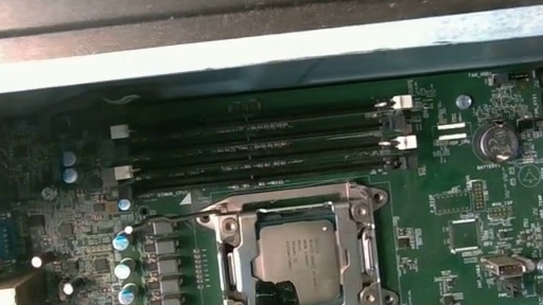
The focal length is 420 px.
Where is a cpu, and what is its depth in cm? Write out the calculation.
Position in the image: (297, 251)
Opposite edges: (253, 268), (338, 259)
Size in the image = sqrt((338 - 253)^2 + (268 - 259)^2) = 85 px
True size ≈ 4.4 cm
Distance = focal length * true size / size in the image = 420 * 4.4 / 85 = 21.7 cm
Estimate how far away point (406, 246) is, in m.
0.227
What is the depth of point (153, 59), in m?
0.077
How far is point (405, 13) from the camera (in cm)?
7.7
